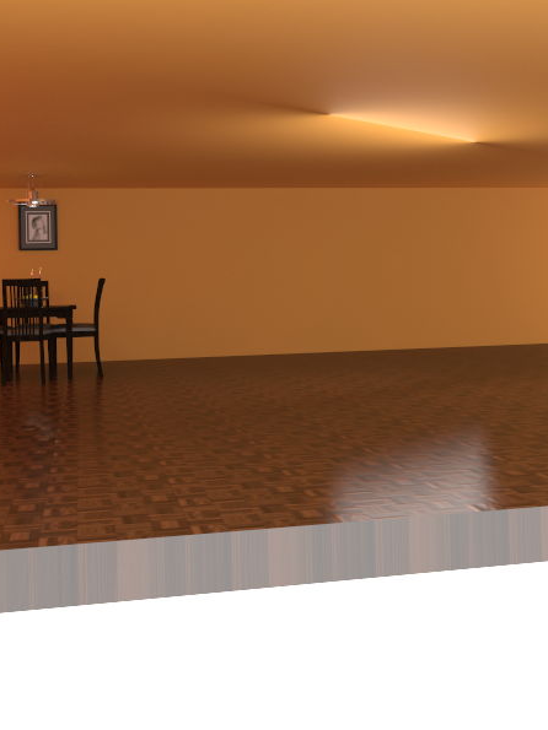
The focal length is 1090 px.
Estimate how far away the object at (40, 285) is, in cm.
881.1
